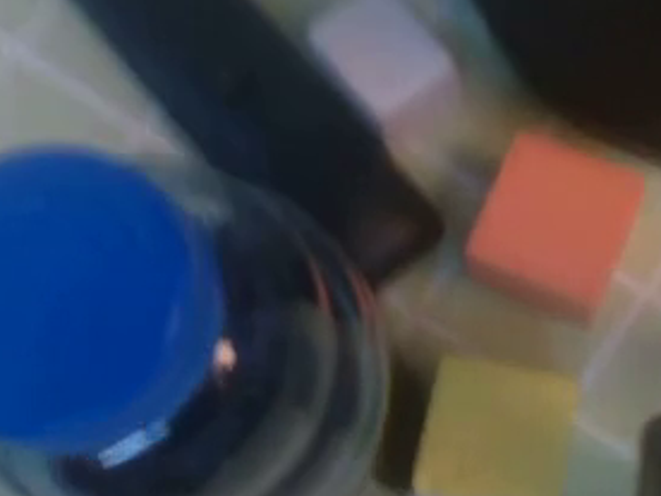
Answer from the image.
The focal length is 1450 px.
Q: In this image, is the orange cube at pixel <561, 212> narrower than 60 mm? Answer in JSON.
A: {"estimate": true}
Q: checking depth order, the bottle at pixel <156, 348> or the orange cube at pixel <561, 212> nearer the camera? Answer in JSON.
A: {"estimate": "bottle"}
